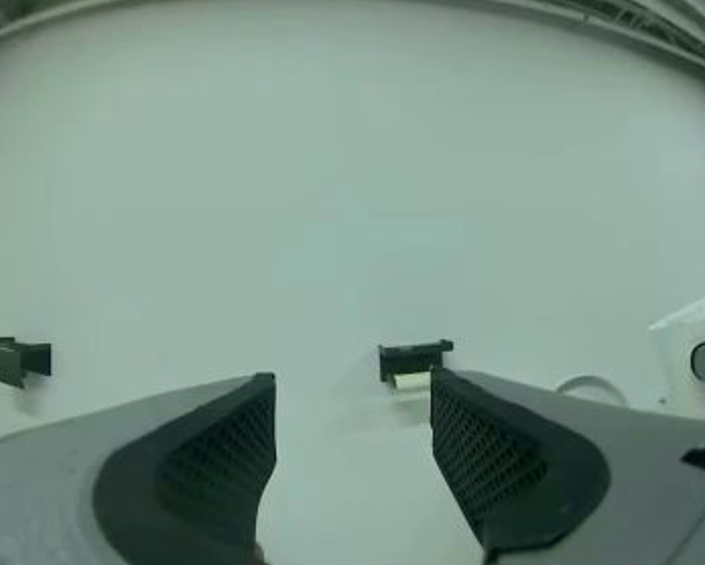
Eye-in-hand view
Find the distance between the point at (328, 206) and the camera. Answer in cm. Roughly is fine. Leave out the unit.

83

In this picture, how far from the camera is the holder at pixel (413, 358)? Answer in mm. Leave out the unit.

793

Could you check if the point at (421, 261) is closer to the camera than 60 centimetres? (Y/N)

N

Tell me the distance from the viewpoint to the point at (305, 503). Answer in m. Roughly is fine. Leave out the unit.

0.75

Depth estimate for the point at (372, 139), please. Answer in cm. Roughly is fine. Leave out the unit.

87

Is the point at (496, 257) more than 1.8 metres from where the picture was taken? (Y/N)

N

